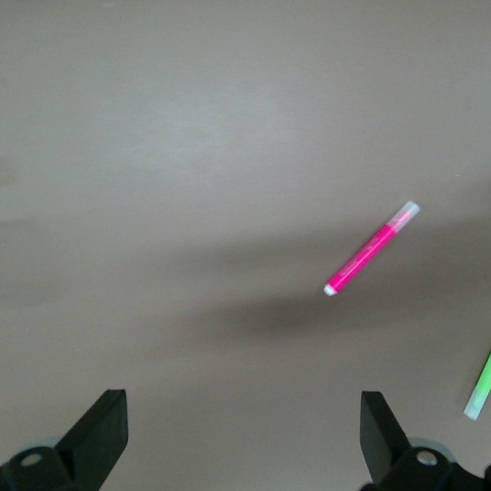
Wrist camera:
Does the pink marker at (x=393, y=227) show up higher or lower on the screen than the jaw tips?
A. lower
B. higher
B
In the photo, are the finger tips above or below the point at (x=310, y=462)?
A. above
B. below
A
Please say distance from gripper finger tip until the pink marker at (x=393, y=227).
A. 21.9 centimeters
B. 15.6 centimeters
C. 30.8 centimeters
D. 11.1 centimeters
C
